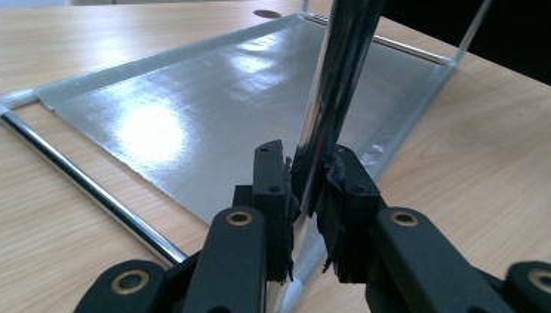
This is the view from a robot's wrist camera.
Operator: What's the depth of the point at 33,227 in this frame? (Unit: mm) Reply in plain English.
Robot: The camera's distance to the point at 33,227 comes out to 173 millimeters.
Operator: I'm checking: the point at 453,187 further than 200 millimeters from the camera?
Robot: Yes
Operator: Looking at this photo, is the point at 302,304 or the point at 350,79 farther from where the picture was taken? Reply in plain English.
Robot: Of the point at 302,304 and the point at 350,79, the one sitting further away is the point at 302,304.
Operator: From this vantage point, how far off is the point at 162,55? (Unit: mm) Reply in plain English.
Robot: The point at 162,55 sits 366 millimeters from the camera.
